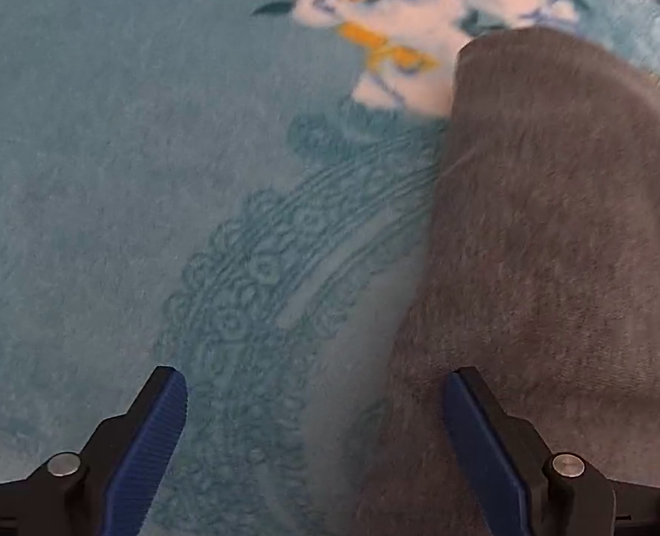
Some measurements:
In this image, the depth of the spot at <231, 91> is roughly 16.6 centimeters.
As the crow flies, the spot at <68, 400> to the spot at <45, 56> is 13.9 centimeters.
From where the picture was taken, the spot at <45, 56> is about 15.2 centimeters away.
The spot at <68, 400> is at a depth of 13.2 centimeters.
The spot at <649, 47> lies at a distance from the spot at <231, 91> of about 27.4 centimeters.
